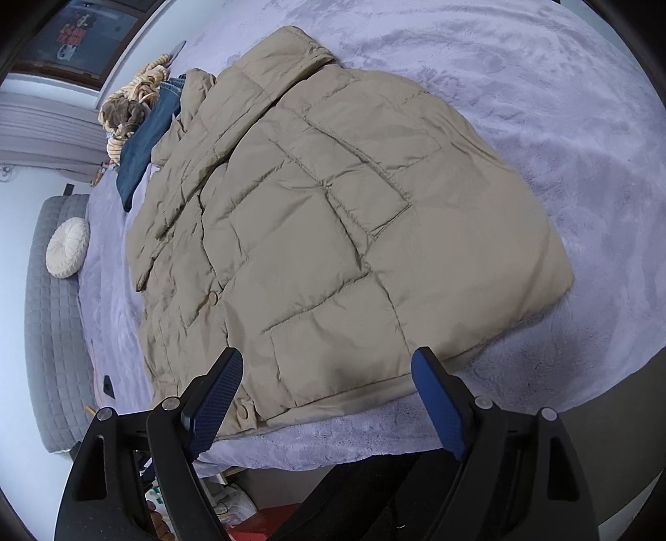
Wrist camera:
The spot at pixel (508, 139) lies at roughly 5.2 in from the camera.
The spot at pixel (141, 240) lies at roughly 16.0 in from the camera.
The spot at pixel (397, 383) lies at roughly 5.8 in from the camera.
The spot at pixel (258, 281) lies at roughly 8.3 in from the camera.
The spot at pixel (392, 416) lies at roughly 6.4 in from the camera.
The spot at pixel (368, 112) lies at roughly 6.9 in from the camera.
